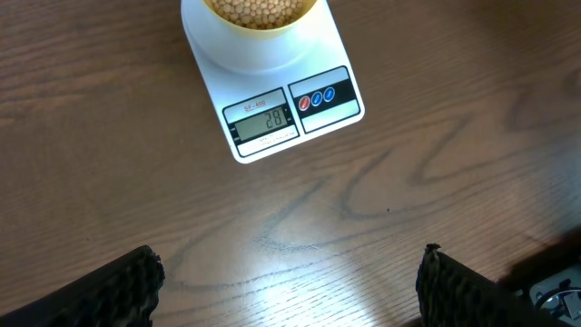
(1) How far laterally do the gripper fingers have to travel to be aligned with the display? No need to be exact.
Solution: Roughly 3 cm to the left for the display.
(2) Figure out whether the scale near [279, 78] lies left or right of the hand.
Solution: Left for the scale.
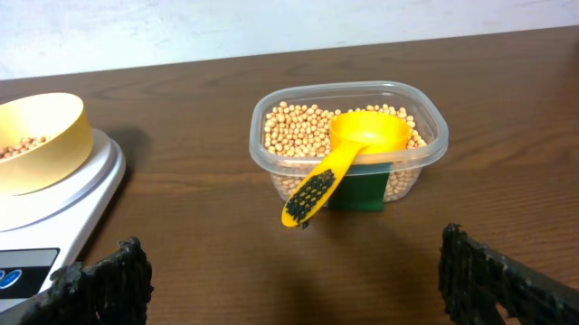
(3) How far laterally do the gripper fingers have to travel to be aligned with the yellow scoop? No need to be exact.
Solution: Roughly 7 cm to the right for the yellow scoop.
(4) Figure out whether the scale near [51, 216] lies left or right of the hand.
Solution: Left for the scale.
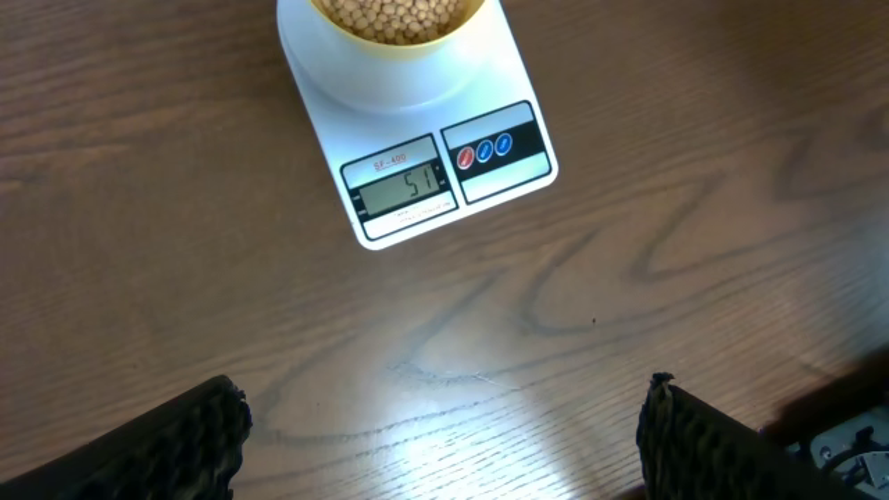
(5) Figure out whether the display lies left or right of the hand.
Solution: Left for the display.
